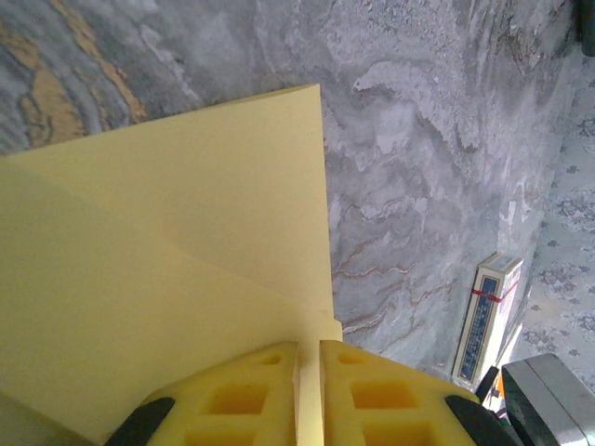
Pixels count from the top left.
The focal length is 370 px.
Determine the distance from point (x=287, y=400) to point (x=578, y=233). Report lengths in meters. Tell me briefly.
Roughly 0.624 metres.

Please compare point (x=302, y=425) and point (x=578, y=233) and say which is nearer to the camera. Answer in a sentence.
That would be point (x=302, y=425).

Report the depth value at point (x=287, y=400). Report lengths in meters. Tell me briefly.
Roughly 0.063 metres from the viewpoint.

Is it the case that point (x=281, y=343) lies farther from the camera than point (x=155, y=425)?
Yes.

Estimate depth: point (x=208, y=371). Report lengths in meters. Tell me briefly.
0.073 metres or so.

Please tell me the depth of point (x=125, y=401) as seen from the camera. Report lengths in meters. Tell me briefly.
Depth: 0.060 metres.

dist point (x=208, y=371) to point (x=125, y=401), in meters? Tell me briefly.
Just about 0.016 metres.

